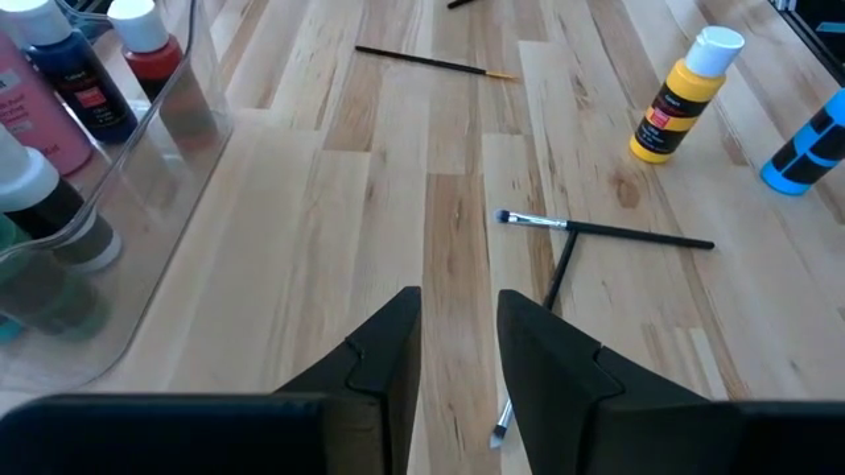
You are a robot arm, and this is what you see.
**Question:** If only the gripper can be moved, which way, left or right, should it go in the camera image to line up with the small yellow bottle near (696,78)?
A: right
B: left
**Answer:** A: right

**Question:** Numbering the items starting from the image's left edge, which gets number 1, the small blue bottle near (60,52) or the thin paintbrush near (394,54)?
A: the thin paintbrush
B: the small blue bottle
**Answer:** B: the small blue bottle

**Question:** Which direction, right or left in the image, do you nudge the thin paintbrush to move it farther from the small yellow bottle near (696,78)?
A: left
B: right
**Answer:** A: left

